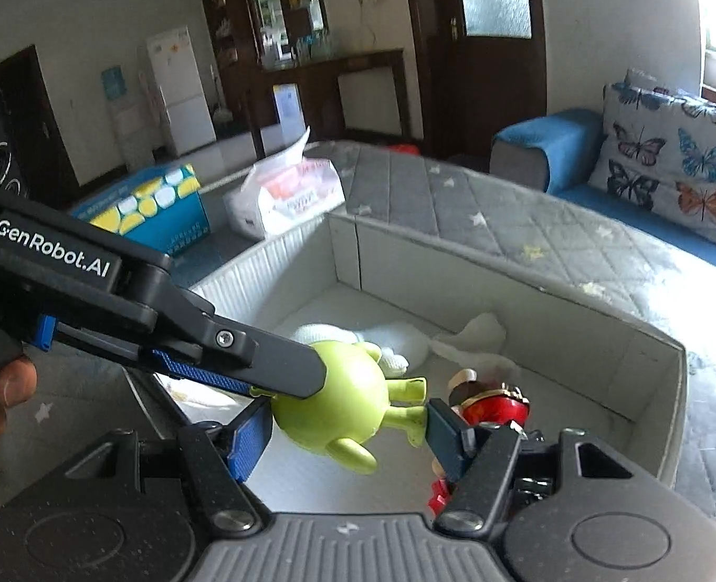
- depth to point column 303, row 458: 21.2 centimetres
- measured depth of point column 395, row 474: 19.8 centimetres
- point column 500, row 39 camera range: 173.6 centimetres
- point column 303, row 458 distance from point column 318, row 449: 8.6 centimetres
